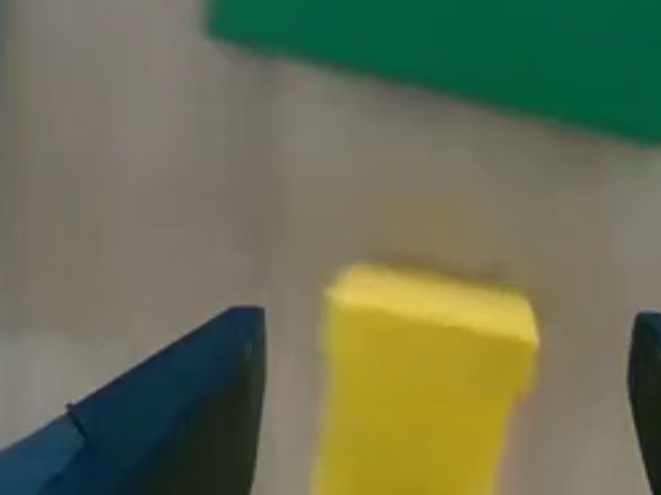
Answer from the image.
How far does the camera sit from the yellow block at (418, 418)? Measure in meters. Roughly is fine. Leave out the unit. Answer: 0.13
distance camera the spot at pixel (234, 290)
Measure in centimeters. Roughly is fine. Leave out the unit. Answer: 16
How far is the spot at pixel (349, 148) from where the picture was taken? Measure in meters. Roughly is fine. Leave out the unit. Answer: 0.16
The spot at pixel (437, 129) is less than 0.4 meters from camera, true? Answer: yes
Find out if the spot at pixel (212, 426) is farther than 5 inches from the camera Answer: no
